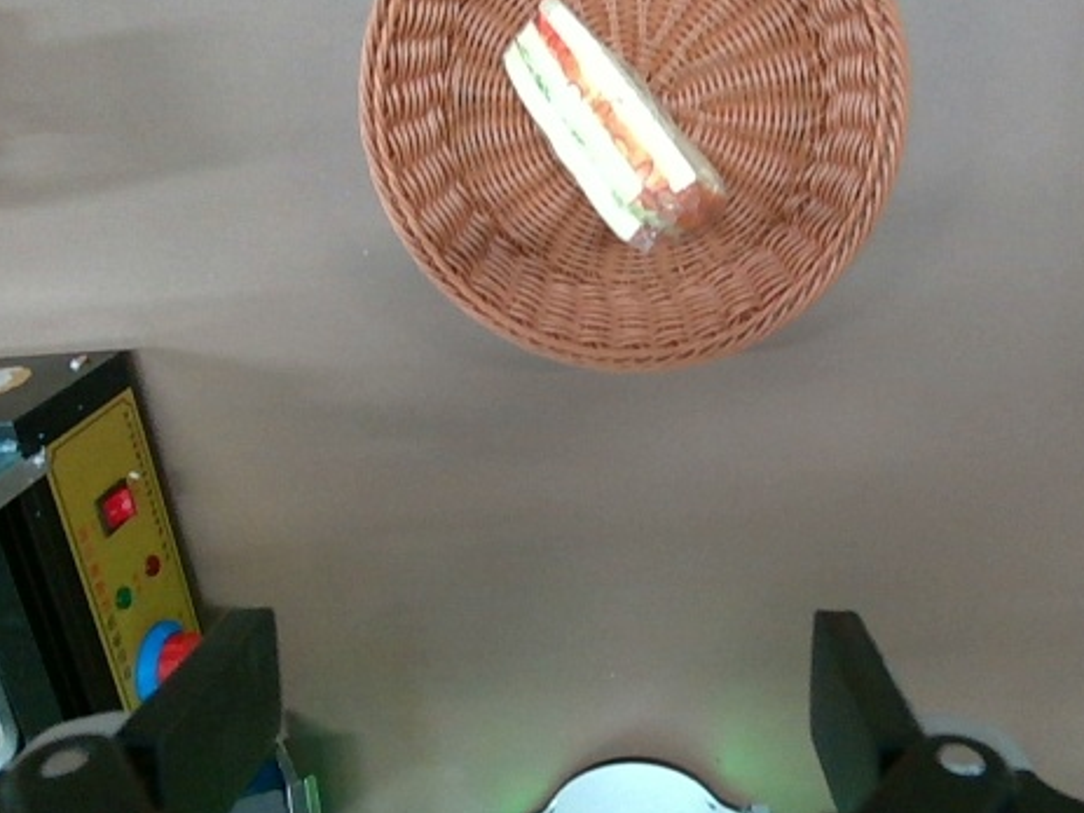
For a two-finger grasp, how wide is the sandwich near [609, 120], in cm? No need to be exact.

5 centimetres

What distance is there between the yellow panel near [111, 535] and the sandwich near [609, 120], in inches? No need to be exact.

16 inches

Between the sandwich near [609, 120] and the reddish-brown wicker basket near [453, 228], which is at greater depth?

the reddish-brown wicker basket

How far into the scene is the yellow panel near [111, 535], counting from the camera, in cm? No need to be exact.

56 centimetres

